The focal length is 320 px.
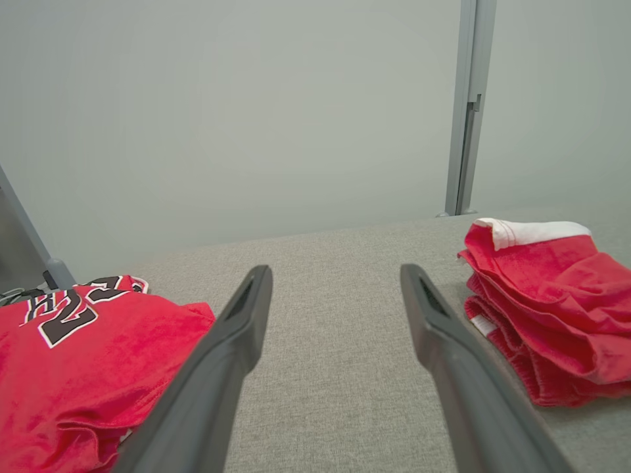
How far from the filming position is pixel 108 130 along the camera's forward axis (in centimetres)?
68.8

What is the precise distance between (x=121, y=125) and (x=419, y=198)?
658mm

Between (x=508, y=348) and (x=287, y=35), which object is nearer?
(x=508, y=348)

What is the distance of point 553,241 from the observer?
0.238 meters

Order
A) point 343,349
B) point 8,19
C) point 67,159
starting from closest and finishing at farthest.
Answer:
1. point 343,349
2. point 8,19
3. point 67,159

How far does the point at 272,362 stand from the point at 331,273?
0.131m

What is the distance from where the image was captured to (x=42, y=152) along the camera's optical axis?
70.7 centimetres

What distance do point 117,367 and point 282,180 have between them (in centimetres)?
55.2

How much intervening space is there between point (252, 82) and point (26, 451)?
628 mm

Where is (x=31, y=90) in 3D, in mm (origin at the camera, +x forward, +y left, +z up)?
(650, 545, 282)

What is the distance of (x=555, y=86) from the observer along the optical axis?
0.646 meters

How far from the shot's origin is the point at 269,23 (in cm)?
60.5

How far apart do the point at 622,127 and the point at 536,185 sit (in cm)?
22.5

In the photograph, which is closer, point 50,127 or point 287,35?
point 287,35

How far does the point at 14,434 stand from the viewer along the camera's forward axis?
216 mm

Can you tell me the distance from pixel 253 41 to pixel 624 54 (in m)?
0.766

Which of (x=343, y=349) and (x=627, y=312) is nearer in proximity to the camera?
(x=627, y=312)

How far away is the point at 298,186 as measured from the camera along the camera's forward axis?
29.32 inches

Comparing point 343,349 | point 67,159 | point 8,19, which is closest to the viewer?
point 343,349

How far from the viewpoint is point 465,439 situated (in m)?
0.057

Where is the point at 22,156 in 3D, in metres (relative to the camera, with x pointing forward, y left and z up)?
(0.709, 0.613, 0.167)

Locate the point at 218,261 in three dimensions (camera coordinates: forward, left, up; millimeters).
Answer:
(440, 128, -34)

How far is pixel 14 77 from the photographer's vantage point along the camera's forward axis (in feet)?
2.092
